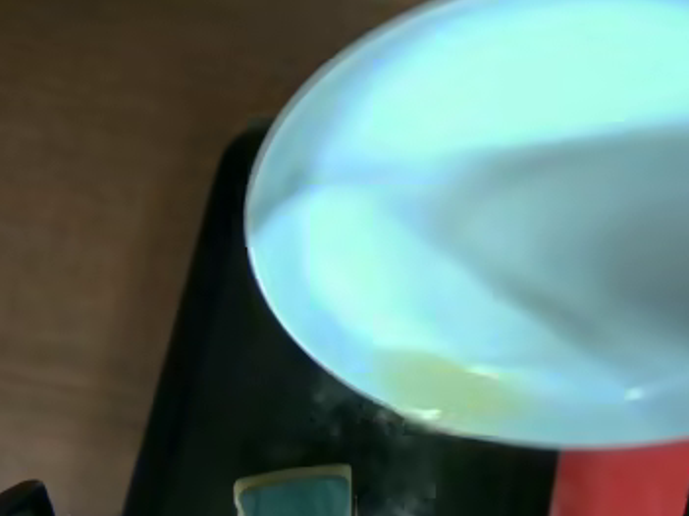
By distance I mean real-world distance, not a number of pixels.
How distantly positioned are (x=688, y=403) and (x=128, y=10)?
1.142ft

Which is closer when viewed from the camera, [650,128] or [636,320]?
[650,128]

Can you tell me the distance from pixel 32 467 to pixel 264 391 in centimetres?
11.8

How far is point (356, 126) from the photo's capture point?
172 millimetres

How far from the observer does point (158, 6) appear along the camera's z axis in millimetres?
376

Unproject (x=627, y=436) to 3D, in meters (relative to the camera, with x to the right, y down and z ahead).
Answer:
(0.105, 0.067, 0.229)

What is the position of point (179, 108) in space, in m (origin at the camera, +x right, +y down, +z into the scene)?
(-0.091, -0.082, 0.362)

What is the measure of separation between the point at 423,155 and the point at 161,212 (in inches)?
8.22

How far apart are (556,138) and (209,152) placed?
0.761 feet

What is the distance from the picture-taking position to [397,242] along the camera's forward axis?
198 millimetres

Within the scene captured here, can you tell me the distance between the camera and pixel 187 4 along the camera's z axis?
14.84 inches

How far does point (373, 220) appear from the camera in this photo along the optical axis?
0.634 ft

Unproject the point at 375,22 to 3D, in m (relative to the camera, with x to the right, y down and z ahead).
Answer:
(0.019, -0.138, 0.380)

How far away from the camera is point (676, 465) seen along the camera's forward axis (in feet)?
1.073

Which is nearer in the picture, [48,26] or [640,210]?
[640,210]

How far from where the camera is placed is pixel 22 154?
0.351m

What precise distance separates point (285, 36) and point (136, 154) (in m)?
0.109

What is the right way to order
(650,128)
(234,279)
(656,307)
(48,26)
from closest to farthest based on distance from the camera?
(650,128), (656,307), (234,279), (48,26)

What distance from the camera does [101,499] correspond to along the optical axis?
1.026ft

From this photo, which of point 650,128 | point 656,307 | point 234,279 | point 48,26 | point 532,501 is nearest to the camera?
point 650,128

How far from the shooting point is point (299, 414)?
0.323 metres

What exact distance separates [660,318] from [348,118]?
4.81 inches

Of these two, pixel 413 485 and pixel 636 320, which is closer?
pixel 636 320
